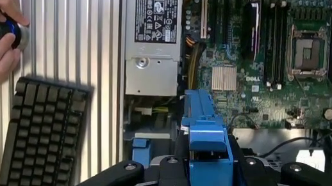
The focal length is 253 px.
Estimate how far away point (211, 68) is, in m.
0.46
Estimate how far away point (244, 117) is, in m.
0.47
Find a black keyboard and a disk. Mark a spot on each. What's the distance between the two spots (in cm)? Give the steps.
Black keyboard: at (39, 145), depth ≈ 44.4 cm
Disk: at (207, 156), depth ≈ 11.9 cm
Offset across the image ≈ 28.9 cm
Depth offset = 44.4 - 11.9 = 32.5 cm
Straight-line distance = √(offset across the image² + depth offset²) = √(28.9² + 32.5²) = 43.5 cm
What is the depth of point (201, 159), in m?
0.12
